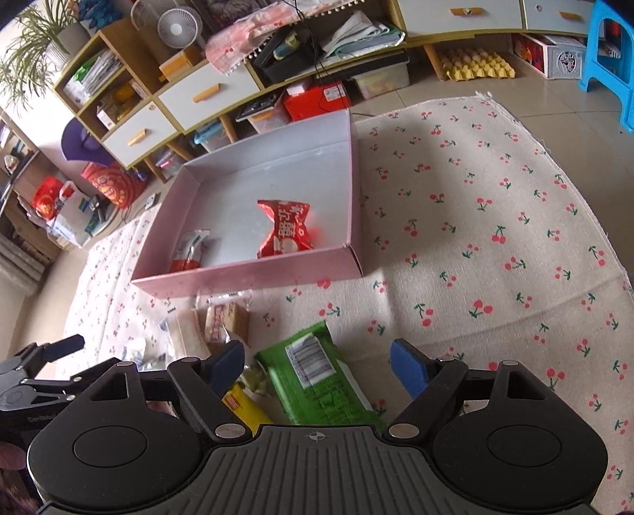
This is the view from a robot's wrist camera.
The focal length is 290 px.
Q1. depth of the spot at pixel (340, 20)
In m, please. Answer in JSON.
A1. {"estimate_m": 0.750}

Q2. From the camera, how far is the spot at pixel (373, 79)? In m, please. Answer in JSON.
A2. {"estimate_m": 0.896}

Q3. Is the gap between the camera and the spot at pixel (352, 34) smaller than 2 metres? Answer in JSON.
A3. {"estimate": true}

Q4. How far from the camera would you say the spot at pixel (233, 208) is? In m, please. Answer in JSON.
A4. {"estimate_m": 0.348}

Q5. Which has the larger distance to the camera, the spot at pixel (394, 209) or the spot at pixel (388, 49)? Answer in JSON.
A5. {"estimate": "spot at pixel (388, 49)"}

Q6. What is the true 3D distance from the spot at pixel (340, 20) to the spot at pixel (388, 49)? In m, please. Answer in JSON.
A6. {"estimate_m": 0.211}

